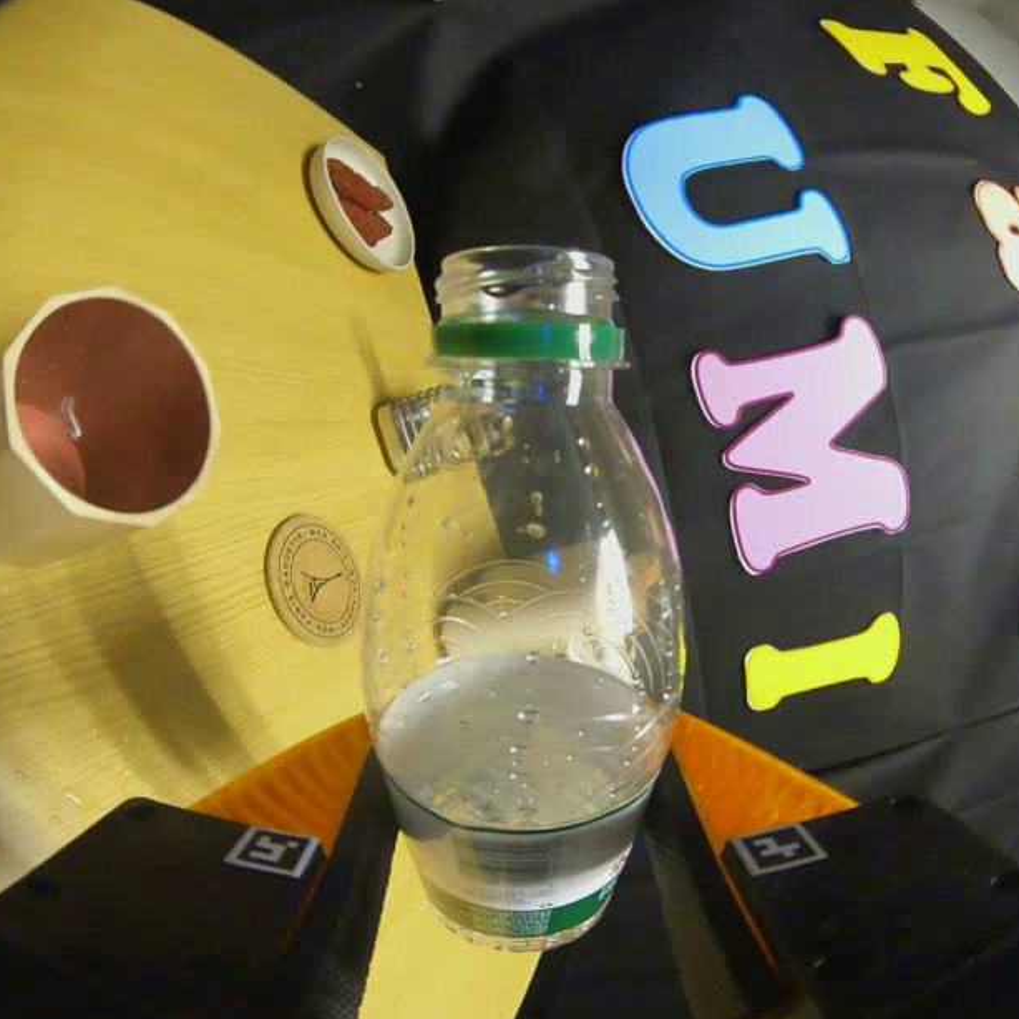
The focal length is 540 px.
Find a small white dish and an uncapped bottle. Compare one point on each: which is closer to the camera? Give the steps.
Small white dish: at (360, 201), depth ≈ 55.4 cm
Uncapped bottle: at (525, 580), depth ≈ 8.5 cm
Comparison: 8.5 < 55.4
Closer to the camera: uncapped bottle
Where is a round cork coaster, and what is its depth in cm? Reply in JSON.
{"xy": [311, 580], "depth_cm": 31.7}
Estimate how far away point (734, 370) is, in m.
0.663
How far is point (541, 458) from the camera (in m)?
0.087
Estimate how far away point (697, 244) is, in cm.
64.5
